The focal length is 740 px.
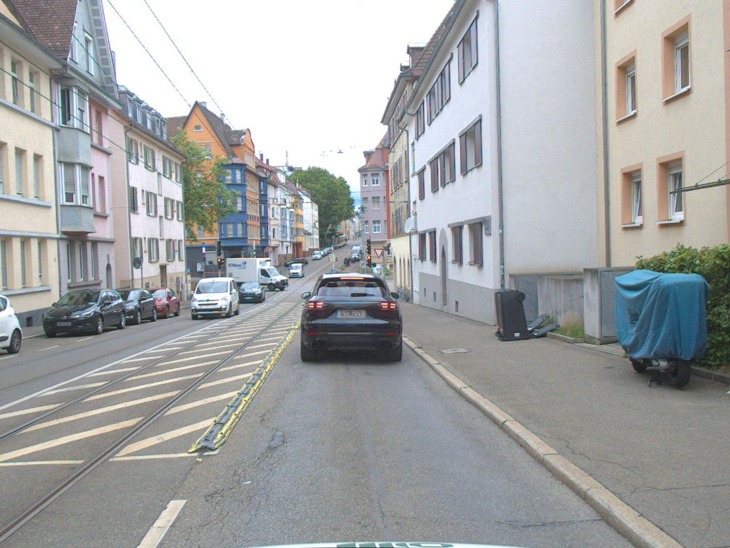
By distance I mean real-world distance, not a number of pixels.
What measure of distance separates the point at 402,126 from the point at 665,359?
3847cm

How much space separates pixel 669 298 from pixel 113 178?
3937cm

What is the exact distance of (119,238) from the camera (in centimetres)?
4315

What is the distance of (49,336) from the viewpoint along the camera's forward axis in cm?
2456

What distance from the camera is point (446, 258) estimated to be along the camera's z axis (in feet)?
99.2

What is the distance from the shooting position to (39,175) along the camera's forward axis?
100.0 ft

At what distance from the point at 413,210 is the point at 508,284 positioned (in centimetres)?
2092

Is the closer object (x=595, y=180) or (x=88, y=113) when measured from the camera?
(x=595, y=180)

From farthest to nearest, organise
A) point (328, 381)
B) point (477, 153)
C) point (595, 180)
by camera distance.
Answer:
1. point (477, 153)
2. point (595, 180)
3. point (328, 381)

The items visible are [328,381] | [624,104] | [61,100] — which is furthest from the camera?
[61,100]

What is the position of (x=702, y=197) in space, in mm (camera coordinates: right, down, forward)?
(6861, -1476, 15060)

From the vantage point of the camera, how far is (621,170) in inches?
752

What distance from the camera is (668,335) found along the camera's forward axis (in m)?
8.61

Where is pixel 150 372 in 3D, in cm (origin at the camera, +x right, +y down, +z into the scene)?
(-393, 172, 1345)

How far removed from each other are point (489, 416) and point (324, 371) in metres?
4.88

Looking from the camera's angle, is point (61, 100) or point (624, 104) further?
point (61, 100)

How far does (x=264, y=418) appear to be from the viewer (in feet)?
27.6

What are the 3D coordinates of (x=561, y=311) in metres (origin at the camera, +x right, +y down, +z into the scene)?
(4.51, 0.82, 16.98)

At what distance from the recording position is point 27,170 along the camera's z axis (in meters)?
28.9

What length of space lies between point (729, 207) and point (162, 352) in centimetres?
1254

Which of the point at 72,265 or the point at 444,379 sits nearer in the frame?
the point at 444,379

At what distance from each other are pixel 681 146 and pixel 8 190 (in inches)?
907

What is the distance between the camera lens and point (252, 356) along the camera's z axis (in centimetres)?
1567
